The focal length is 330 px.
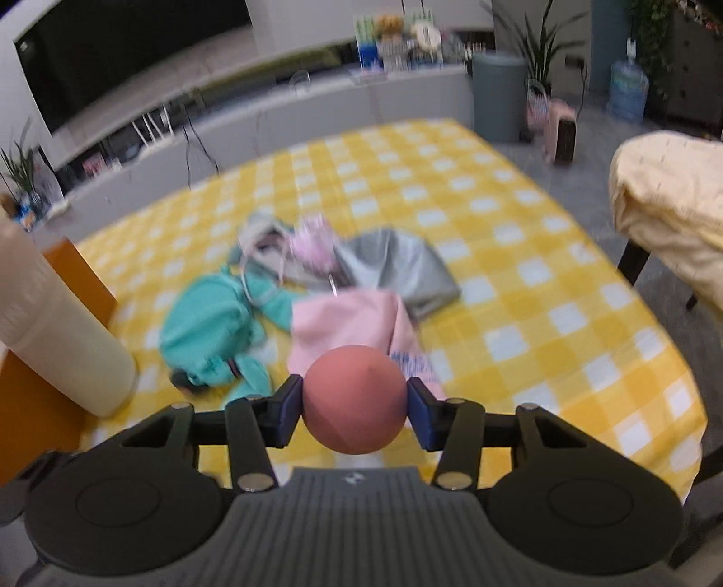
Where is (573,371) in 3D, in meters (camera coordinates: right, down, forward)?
(0.155, 0.048, 0.201)

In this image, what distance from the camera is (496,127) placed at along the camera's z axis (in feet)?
3.97

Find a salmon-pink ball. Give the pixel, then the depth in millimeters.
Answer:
(354, 399), 113 millimeters

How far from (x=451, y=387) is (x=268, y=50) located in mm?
1604

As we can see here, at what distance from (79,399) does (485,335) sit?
0.35m

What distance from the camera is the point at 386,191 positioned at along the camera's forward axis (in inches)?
15.17

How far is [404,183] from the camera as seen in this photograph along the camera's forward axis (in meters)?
0.39

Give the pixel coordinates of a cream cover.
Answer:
[669, 203]

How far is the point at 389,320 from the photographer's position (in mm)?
225

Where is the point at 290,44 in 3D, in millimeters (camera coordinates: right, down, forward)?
(-289, -1170, 1178)

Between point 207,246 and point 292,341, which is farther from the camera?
point 207,246

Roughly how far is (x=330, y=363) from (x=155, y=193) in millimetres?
1605

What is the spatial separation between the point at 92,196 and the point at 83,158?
14.03 inches

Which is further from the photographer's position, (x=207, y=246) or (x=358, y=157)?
(x=358, y=157)

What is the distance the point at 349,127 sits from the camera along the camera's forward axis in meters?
1.31

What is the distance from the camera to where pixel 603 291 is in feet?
0.77

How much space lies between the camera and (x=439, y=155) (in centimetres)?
42.5

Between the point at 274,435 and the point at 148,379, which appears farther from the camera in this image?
the point at 148,379

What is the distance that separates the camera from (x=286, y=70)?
50.64 inches
